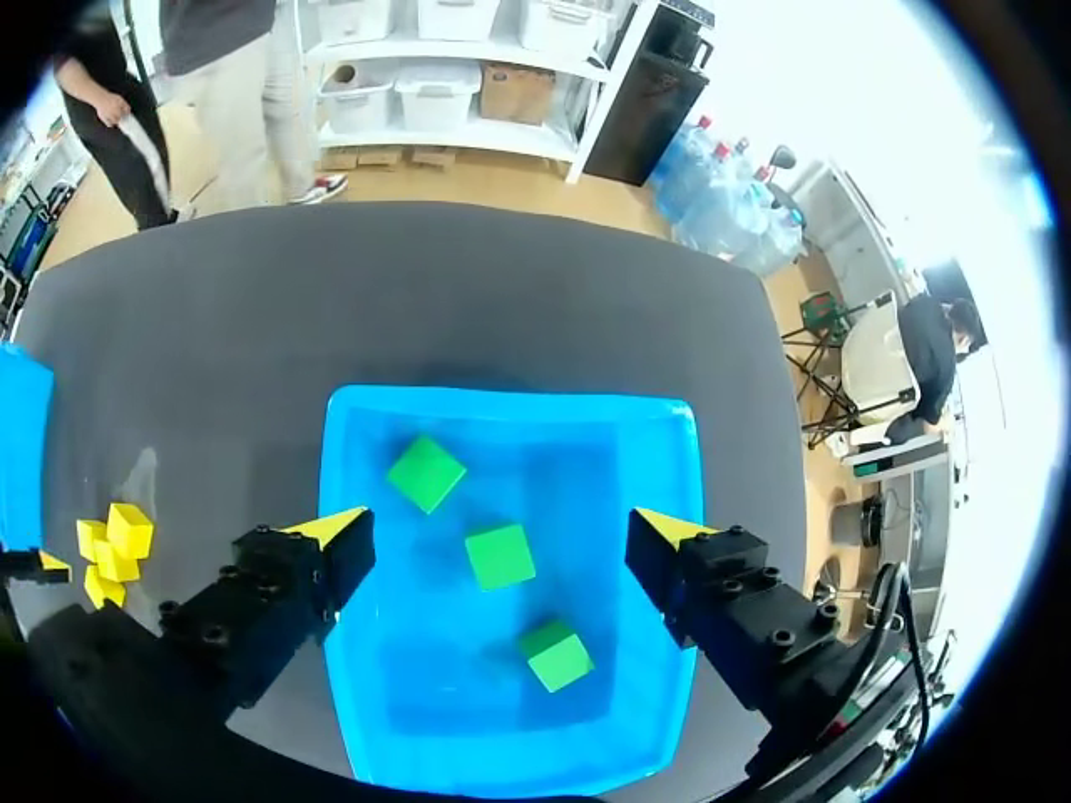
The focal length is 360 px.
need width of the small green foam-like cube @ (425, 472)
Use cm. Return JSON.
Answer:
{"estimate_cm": 3.0}
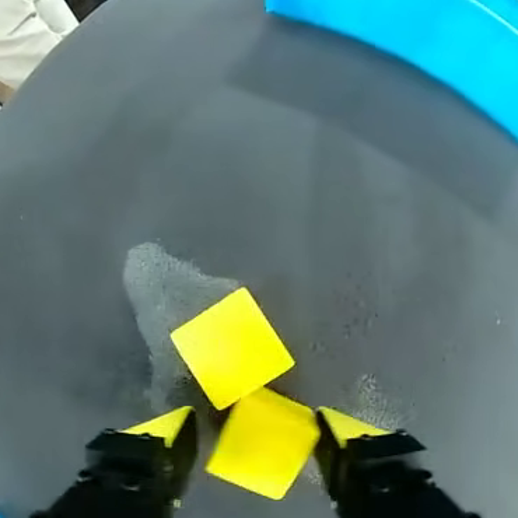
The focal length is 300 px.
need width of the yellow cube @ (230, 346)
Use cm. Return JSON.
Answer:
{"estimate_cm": 2.9}
